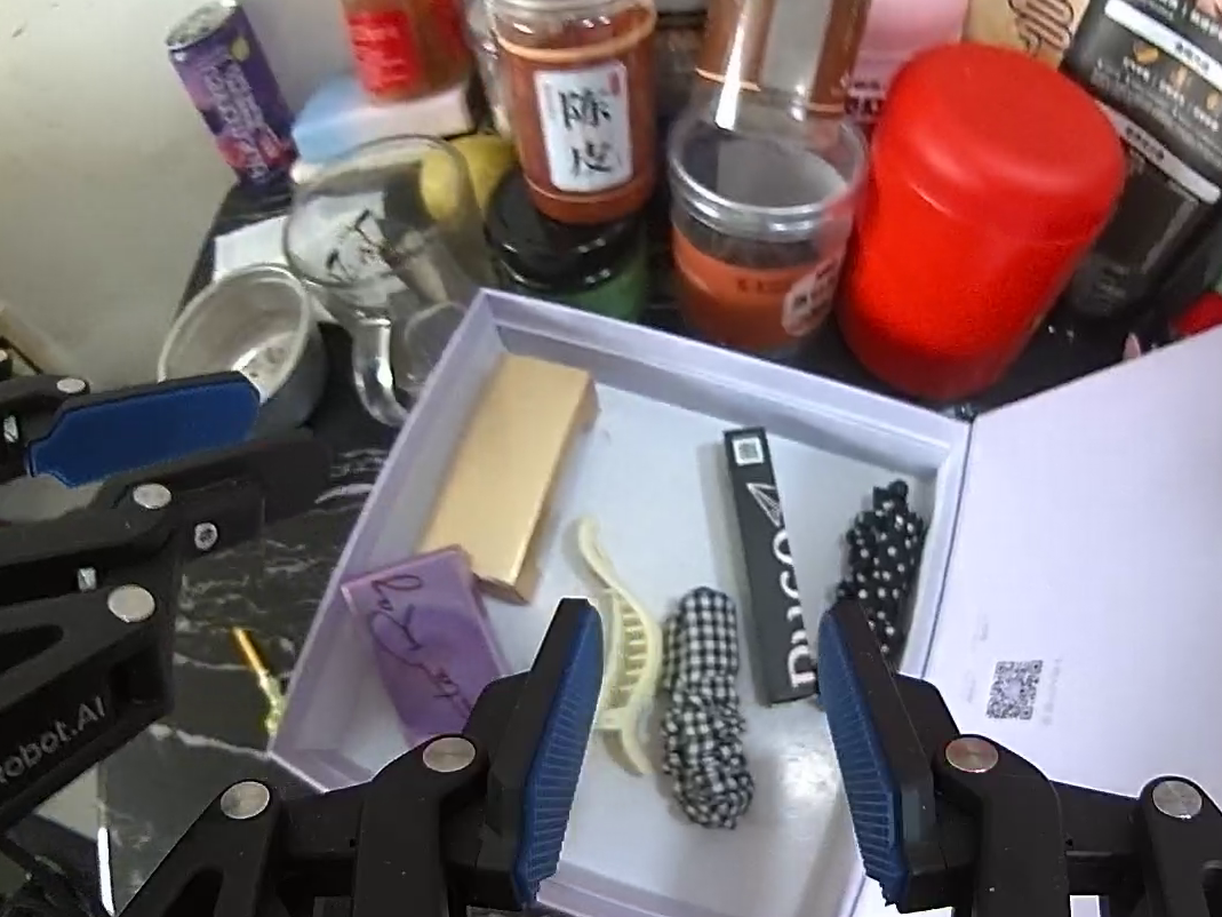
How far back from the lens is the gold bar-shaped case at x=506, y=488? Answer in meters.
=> 0.278m
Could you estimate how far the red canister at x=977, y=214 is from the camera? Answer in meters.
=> 0.231m
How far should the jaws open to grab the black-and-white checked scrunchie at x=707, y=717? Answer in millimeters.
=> 31mm
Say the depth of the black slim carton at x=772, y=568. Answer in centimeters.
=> 27.8cm
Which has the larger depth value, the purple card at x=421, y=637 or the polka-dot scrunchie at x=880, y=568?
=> The polka-dot scrunchie
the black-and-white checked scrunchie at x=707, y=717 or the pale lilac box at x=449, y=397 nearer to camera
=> The black-and-white checked scrunchie
